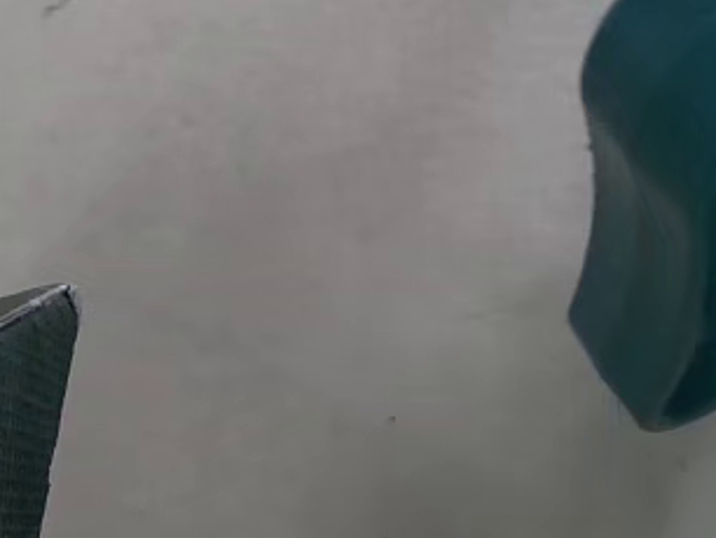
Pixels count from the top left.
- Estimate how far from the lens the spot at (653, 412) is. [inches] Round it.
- 5 in from the camera.
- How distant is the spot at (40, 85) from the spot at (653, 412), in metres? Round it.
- Around 0.14 m, point to point.
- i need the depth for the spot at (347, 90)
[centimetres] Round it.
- Estimated at 18 cm.
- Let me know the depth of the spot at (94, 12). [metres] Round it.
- 0.20 m from the camera.
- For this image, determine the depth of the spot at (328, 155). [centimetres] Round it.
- 17 cm or so.
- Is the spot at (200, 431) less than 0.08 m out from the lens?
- No.
